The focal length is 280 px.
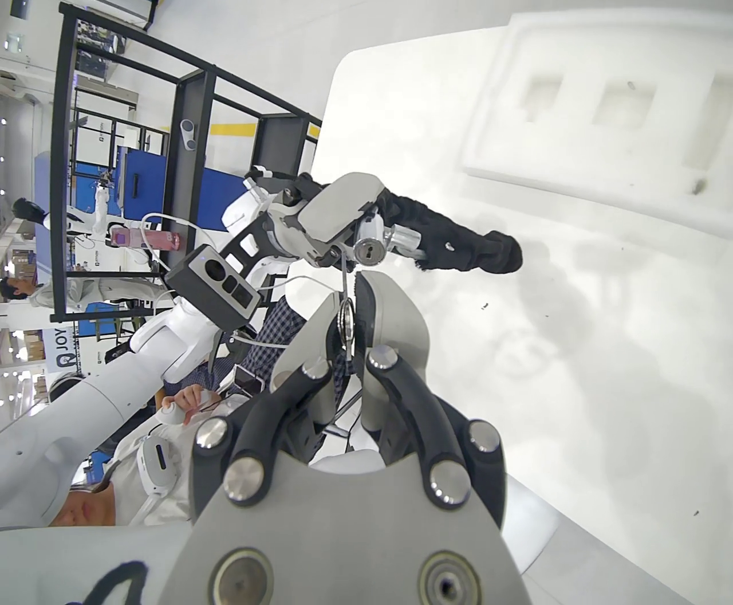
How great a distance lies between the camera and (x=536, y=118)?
322 mm

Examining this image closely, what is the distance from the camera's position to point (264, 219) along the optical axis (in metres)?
0.283

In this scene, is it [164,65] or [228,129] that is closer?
[228,129]

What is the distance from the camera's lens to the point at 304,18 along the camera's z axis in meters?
1.533

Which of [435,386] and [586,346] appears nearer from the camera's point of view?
[586,346]

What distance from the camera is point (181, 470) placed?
68.0 centimetres

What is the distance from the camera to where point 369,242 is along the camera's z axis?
0.520ft

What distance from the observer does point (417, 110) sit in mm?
463

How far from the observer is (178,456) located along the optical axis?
0.708 meters

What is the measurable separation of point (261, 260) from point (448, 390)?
1.163 feet

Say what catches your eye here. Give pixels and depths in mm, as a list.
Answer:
- keyhole [369,250]: 159 mm

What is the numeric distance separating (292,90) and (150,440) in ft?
6.196

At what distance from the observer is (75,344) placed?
152.64 inches

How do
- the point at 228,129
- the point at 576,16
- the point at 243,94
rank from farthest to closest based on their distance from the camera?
the point at 228,129 > the point at 243,94 > the point at 576,16

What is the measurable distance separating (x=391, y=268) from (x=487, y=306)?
183mm

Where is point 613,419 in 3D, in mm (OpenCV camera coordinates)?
(308, 154, 303)

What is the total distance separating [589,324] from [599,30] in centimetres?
34.1

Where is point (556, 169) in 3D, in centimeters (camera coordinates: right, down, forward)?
(23.5, -14.6, 30.7)
